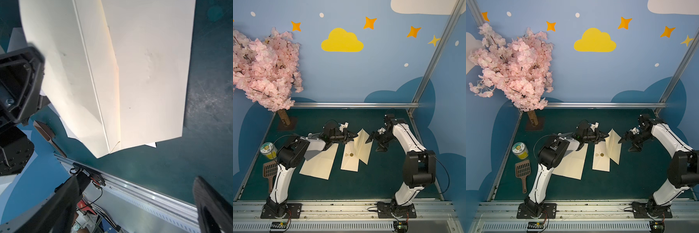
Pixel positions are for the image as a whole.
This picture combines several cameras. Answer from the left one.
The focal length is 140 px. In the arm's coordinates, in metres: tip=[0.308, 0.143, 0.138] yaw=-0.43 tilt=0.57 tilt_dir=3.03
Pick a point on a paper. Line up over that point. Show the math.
Paper: pixel (127, 68)
Where the gripper would land: (184, 97)
Offset right in the picture ≈ -0.089 m
Offset up in the picture ≈ 0.020 m
Picture right, in the arm's axes = (cos(yaw), sin(yaw)) = (cos(-0.43), sin(-0.43)) = (0.909, -0.417)
Picture up, in the arm's axes = (-sin(yaw), cos(yaw)) = (0.417, 0.909)
Move = offset right · picture right + offset up · picture up = -0.089 · (0.909, -0.417) + 0.020 · (0.417, 0.909) = (-0.073, 0.055) m
Target = tip + move = (0.308, 0.143) + (-0.073, 0.055) = (0.235, 0.198) m
Distance to move = √((-0.073)² + 0.055²) = 0.091 m
Lined up already (within 0.02 m)? 0.091 ≥ 0.02, so no
